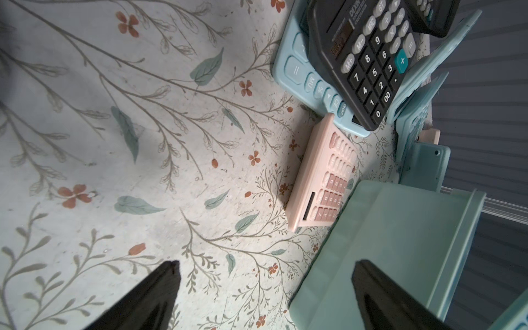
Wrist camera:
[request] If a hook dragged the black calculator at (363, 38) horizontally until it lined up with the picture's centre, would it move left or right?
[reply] Left.
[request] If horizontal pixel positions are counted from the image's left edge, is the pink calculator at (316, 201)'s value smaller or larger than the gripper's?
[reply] Larger.
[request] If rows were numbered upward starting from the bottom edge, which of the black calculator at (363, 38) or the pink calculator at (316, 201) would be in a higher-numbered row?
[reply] The black calculator.
